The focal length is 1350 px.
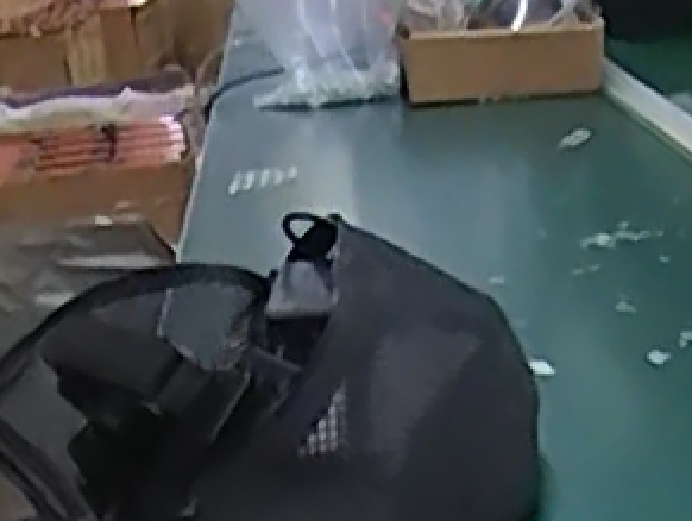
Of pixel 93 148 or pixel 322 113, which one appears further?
pixel 93 148

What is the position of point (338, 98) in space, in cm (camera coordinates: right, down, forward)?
(-0.7, -16.4, 137.9)

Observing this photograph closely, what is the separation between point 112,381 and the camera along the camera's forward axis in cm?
50.9

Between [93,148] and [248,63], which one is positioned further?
[93,148]

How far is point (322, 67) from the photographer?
54.63 inches

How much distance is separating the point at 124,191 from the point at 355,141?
76.2cm

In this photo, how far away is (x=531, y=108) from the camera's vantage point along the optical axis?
1290 millimetres

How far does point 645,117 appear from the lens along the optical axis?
1.18 m

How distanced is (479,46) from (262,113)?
0.23 meters

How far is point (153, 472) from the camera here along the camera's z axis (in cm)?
50.9

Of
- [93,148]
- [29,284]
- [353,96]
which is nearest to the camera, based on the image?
[353,96]

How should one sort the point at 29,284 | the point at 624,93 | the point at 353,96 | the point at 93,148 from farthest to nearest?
the point at 93,148 → the point at 29,284 → the point at 353,96 → the point at 624,93

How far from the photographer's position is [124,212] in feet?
6.63

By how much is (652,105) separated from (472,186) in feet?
0.64

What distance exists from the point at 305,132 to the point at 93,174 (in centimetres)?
77.0

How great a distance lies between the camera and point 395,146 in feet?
4.43

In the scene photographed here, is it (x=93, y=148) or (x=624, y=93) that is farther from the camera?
(x=93, y=148)

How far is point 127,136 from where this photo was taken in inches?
84.68

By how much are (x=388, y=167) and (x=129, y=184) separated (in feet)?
2.58

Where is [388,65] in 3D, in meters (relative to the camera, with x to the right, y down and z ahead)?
(0.043, -0.197, 1.369)

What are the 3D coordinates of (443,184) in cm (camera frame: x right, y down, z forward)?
(9.5, -7.4, 132.0)

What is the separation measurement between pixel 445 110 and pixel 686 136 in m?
0.29

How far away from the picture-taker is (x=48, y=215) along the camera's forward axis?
6.574ft
